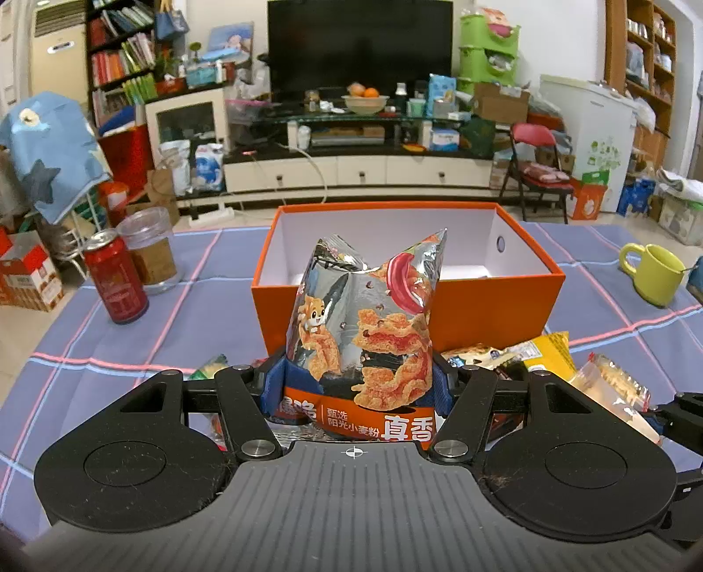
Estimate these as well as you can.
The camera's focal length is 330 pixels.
As seen in the photo, which lies farther from the camera: the spot at 421,127 or the purple checked tablecloth at 88,347?
=> The spot at 421,127.
At what distance from the camera does the silver chip bag at 364,325 appear in millimeters?
=> ~116mm.
how much further is the red can at 117,281 than the open orange box at 496,303 from the cam
Answer in millimeters.
=> ~49mm.
I'm checking: the spot at 117,177 further than 800mm from the camera? True or false?
=> True.
